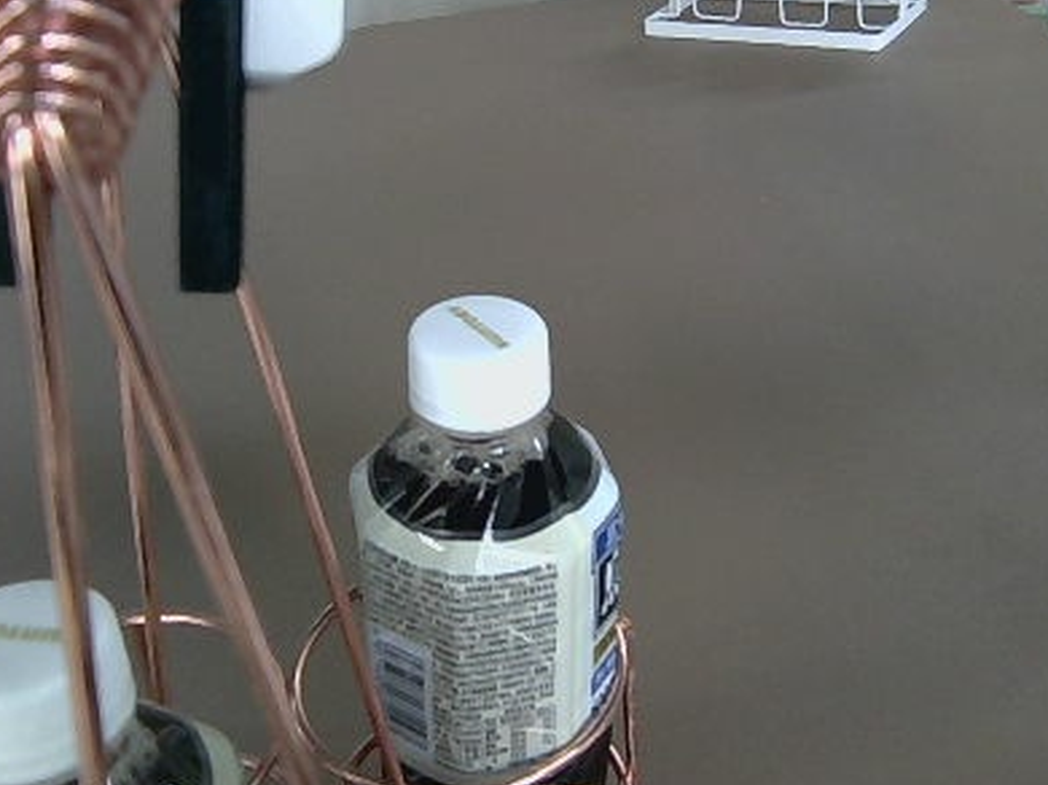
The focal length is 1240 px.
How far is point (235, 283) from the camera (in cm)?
17.8
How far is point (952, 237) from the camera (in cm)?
74.5
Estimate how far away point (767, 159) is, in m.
0.879
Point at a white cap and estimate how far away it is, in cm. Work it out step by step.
Position in the image: (479, 348)
Edge pixels: (409, 364), (549, 364)
Span in the image = 549 - 409 = 140 px
Physical span ≈ 3.0 cm
Depth = focal length · physical span / span in the image = 1240 · 3.0 / 140 = 26.6 cm
